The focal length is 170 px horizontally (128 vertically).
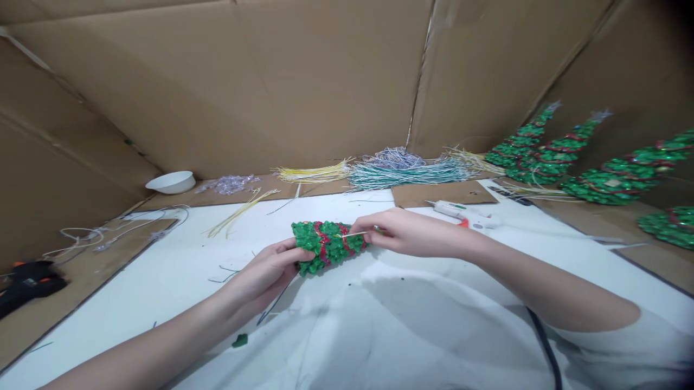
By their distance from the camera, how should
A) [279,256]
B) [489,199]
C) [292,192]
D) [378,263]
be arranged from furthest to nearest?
[292,192]
[489,199]
[378,263]
[279,256]

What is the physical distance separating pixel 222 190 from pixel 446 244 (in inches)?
22.52

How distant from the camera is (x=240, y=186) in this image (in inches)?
20.00

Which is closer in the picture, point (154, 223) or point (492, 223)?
point (492, 223)

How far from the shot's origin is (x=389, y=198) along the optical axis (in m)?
0.424

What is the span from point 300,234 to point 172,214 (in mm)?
426

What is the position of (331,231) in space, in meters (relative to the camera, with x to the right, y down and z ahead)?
(-0.020, 0.069, 0.251)

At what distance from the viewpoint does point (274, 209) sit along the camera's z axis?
16.51 inches

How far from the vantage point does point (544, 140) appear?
0.426 metres

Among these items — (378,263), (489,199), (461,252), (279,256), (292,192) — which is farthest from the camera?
(292,192)

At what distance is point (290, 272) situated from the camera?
22.1 cm

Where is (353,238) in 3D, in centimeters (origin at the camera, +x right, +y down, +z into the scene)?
(1.3, 8.6, 25.8)

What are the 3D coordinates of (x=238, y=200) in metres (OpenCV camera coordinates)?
(-0.288, 0.014, 0.458)

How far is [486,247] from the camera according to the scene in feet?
0.486

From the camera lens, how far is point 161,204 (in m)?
0.475

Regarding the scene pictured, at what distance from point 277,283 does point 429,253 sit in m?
0.177

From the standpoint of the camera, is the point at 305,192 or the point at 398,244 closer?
the point at 398,244

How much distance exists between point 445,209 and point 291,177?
0.432 meters

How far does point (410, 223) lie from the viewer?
166mm

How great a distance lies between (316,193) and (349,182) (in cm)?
9.8

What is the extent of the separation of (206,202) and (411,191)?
0.539 metres

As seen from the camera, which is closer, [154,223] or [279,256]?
[279,256]

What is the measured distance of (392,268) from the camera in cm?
26.9
